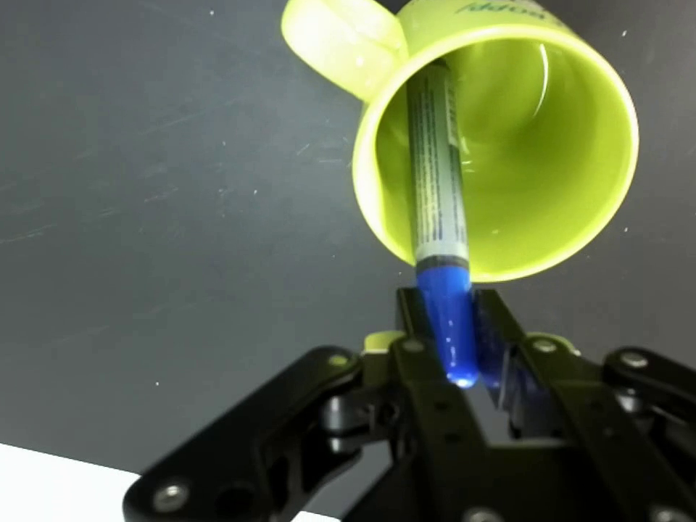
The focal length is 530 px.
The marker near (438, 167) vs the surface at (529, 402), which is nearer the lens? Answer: The surface at (529, 402)
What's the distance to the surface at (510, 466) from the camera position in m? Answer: About 0.088 m
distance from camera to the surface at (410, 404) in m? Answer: About 0.098 m
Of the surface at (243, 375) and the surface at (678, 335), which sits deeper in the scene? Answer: The surface at (243, 375)
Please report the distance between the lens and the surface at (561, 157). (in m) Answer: About 0.204 m
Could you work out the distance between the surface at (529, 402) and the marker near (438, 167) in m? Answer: About 0.092 m
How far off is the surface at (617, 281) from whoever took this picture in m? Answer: About 0.301 m
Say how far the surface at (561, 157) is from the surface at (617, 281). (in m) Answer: About 0.132 m
